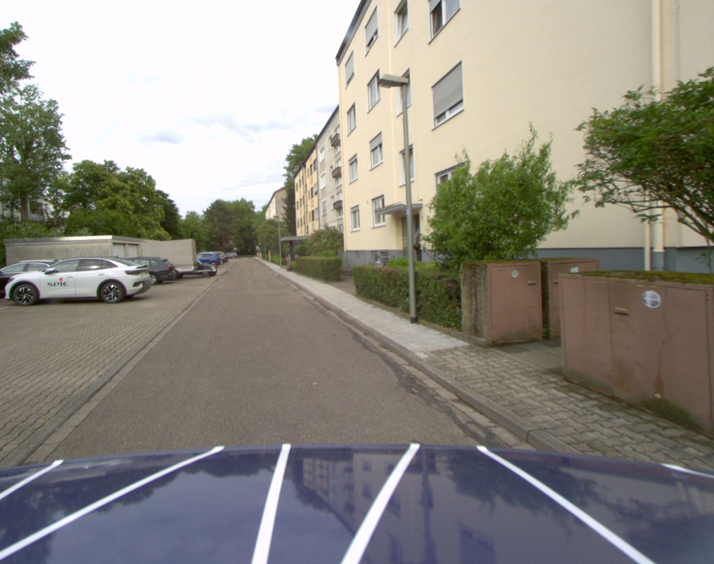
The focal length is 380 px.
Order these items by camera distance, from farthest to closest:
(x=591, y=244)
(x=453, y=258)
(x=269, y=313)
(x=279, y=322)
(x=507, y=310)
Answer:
(x=269, y=313)
(x=279, y=322)
(x=591, y=244)
(x=453, y=258)
(x=507, y=310)

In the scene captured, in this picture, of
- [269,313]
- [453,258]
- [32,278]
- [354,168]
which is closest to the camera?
[453,258]

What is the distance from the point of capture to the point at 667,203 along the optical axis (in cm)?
388

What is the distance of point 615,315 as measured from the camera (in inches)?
144

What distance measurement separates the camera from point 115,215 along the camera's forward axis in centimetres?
3354

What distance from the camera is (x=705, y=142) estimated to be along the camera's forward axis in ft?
10.2

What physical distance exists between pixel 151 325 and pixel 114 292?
439cm

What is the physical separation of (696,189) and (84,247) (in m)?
23.9

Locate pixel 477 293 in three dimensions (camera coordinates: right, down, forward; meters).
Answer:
(1.58, 0.14, 5.65)

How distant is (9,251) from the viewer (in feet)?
58.8

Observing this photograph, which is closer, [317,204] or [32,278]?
[32,278]

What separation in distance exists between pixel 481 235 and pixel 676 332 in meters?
3.01

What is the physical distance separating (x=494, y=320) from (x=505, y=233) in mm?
1474

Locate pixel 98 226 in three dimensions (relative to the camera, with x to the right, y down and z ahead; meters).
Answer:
(-24.75, -5.23, 32.30)

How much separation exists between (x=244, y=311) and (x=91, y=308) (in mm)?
5706

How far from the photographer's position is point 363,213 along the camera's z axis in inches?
777

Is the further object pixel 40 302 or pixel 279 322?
pixel 40 302

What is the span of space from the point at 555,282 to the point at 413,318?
2.40 meters

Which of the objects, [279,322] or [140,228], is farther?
[140,228]

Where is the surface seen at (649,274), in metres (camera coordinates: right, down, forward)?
(4.17, -0.14, 6.49)

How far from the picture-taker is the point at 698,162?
3166mm

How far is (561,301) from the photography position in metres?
4.16

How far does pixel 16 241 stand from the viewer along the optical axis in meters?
18.0
